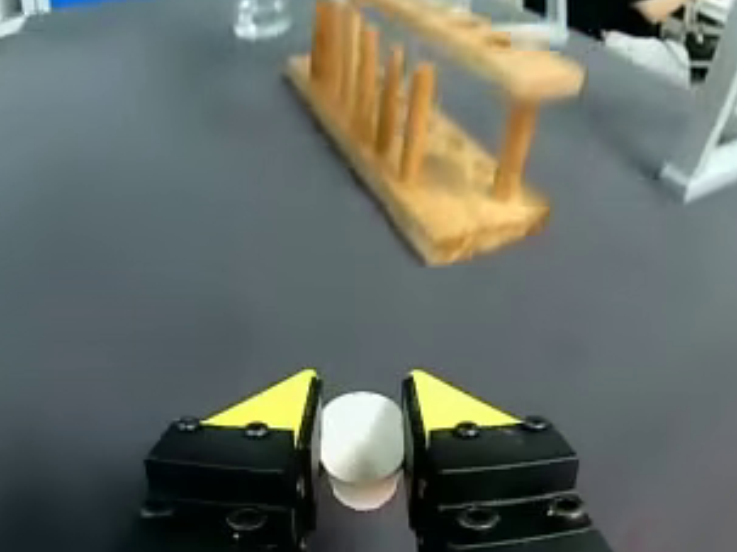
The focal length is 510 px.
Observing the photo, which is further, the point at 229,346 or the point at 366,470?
the point at 229,346

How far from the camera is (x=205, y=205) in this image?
25.5 centimetres

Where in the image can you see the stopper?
(361, 448)

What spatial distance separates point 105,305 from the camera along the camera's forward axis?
0.200m

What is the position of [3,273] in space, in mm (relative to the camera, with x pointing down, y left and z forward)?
(6, 177, 205)

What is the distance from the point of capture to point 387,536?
141 mm

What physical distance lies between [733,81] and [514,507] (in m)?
0.277

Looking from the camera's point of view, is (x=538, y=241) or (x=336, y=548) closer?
(x=336, y=548)

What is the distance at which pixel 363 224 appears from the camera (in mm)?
249

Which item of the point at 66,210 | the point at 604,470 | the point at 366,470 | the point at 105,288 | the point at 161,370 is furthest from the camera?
the point at 66,210

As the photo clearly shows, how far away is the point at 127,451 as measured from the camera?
0.154 meters

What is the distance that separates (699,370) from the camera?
7.20 inches

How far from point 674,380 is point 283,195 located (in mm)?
209

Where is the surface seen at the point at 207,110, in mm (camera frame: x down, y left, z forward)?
(-114, 114, 337)

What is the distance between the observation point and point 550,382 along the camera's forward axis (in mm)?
184

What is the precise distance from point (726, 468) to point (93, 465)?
0.730 ft

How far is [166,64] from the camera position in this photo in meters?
0.405

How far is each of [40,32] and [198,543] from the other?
2.190 feet
